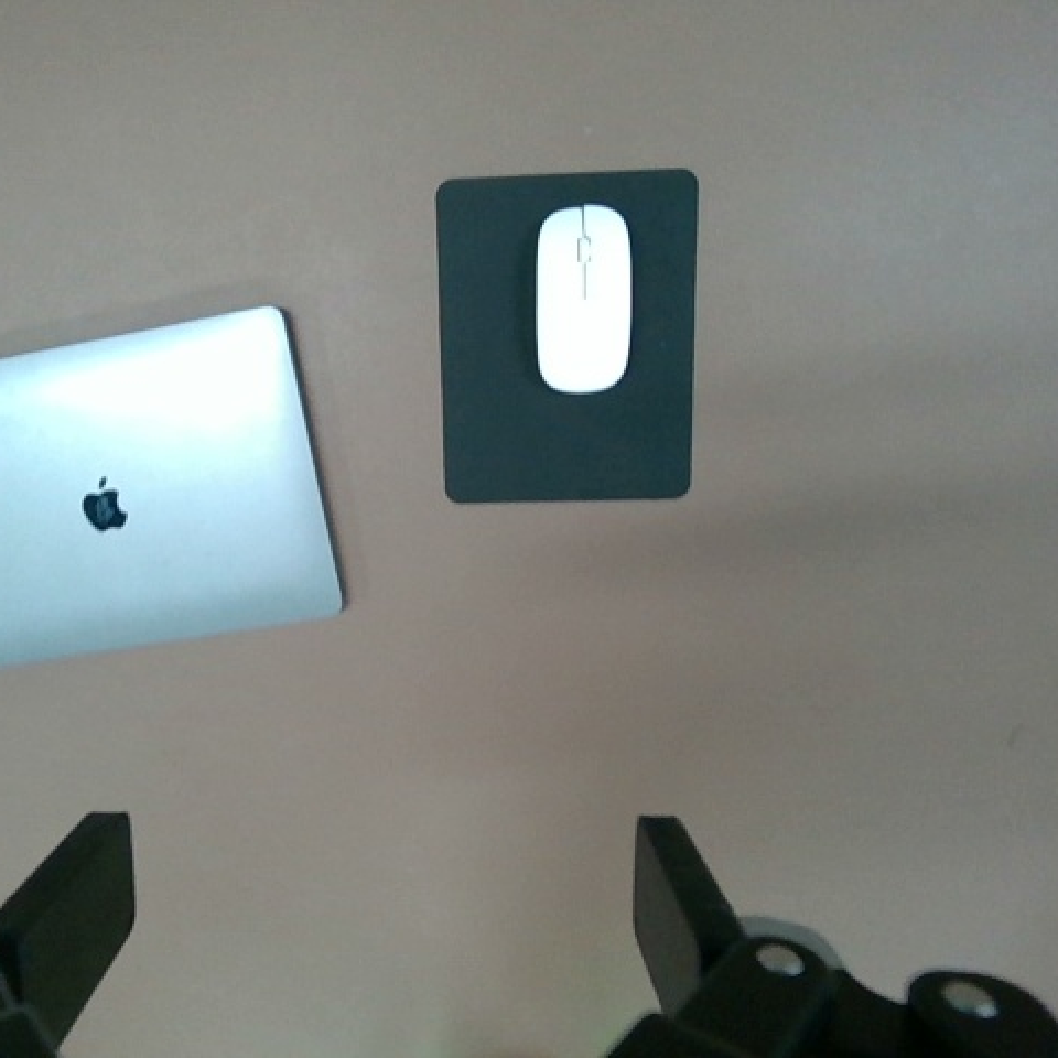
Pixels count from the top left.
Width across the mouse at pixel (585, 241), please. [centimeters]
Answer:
5.9cm
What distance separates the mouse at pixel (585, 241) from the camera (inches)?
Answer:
20.6in
